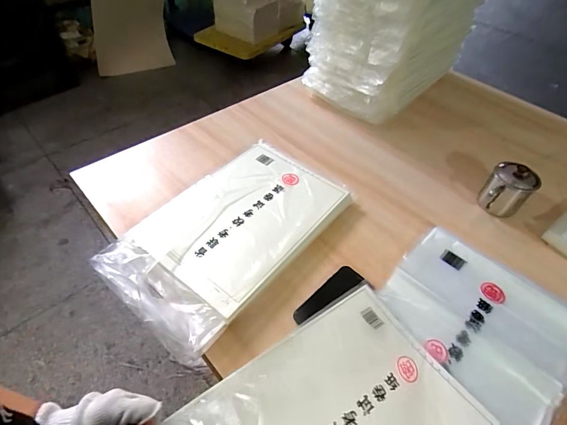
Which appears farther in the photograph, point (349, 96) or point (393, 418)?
point (349, 96)

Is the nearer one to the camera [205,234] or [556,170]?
[205,234]

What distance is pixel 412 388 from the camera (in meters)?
0.490

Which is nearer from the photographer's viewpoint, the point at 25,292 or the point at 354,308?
the point at 354,308

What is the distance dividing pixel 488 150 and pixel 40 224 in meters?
1.982

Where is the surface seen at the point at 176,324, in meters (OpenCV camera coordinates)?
(-0.169, 0.177, 0.547)

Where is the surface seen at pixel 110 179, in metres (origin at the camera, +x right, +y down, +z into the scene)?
(-0.404, -0.077, 0.812)

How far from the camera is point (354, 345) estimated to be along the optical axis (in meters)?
0.517

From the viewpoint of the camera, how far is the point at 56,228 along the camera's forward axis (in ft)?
5.760

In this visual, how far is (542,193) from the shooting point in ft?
2.661

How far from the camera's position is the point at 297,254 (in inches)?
26.40

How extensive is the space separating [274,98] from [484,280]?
0.742m

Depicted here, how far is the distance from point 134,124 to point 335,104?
1.774 m

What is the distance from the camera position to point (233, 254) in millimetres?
644

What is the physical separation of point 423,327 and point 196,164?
1.976 ft

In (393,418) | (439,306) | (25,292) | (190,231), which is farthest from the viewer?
(25,292)

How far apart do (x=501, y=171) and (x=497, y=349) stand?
0.384 meters

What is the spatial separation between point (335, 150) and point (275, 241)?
12.53 inches

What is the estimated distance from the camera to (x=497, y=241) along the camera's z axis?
0.719m

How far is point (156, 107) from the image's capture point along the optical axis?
7.975ft

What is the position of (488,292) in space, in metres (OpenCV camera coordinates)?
(0.371, 0.144, 0.628)

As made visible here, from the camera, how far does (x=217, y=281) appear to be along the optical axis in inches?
23.59

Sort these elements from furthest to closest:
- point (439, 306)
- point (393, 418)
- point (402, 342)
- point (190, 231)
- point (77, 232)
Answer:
1. point (77, 232)
2. point (190, 231)
3. point (439, 306)
4. point (402, 342)
5. point (393, 418)
